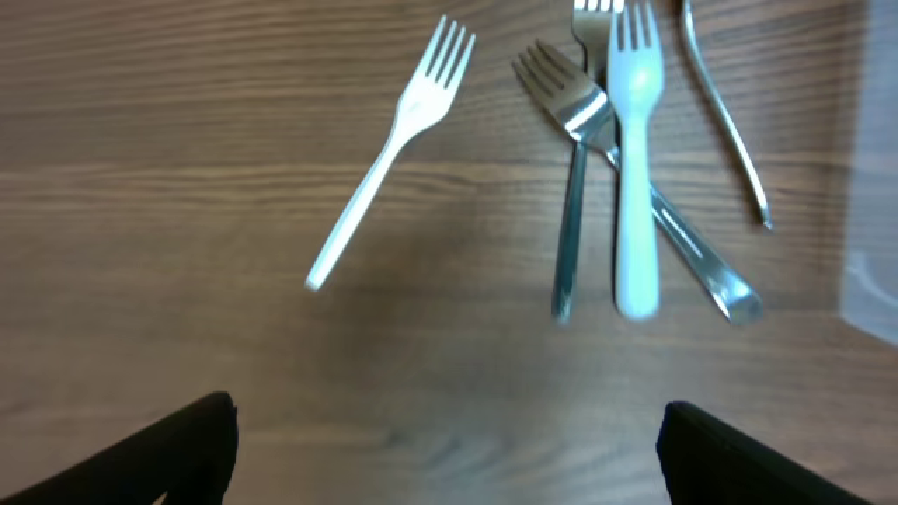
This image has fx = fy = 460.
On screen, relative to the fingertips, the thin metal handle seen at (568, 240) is higher.
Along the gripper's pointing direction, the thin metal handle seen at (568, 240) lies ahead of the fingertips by 158 mm.
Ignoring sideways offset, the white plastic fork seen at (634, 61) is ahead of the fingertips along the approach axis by 165 mm.
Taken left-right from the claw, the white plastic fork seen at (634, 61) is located 89 mm right.
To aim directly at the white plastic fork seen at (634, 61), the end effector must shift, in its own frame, up.
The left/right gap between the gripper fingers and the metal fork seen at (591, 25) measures 75 mm right.
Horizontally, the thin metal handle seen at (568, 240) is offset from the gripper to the right.
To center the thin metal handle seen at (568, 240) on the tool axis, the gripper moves 66 mm right and 32 mm down.
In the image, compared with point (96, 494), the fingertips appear higher.
